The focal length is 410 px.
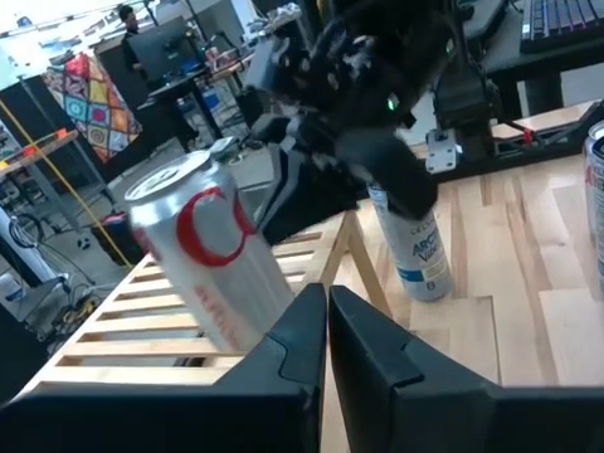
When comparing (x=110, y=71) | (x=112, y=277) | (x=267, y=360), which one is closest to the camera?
(x=267, y=360)

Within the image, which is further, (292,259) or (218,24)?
(218,24)

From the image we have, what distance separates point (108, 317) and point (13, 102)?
5311 millimetres

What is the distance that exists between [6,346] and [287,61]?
264.3 centimetres

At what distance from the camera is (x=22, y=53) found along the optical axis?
4703 millimetres

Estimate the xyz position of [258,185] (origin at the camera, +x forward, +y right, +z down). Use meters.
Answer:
(3.472, -0.373, -0.347)

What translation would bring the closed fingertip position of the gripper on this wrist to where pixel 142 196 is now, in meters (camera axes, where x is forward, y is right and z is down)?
(0.093, -0.087, -0.035)

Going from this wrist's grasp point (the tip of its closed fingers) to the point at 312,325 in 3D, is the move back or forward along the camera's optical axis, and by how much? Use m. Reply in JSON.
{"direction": "back", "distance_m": 0.031}

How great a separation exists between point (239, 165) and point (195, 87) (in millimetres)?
984

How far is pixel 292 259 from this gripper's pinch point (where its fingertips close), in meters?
0.237

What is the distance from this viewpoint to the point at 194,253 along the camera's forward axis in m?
0.206

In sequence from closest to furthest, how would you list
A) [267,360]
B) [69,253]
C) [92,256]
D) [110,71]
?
[267,360] < [92,256] < [69,253] < [110,71]

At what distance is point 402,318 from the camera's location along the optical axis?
0.472 meters

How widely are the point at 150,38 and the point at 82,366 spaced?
412.1 cm

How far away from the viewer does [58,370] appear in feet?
1.118

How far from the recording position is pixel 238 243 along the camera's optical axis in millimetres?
215

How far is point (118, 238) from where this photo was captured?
2.954 metres

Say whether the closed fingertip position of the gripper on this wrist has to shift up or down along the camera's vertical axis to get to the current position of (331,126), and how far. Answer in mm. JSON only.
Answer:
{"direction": "up", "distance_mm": 86}

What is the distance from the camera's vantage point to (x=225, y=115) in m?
5.056

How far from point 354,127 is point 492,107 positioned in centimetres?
42.6

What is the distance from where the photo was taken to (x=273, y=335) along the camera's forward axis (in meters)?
0.074

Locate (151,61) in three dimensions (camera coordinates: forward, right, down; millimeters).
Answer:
(3812, -1426, -1567)

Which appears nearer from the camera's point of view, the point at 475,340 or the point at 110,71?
the point at 475,340

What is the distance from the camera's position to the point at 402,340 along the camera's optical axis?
2.85 inches

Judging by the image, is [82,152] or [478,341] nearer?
[478,341]

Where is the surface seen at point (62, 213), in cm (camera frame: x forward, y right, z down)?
(386.4, -232.9, -12.8)

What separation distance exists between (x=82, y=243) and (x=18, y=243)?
94.3 cm
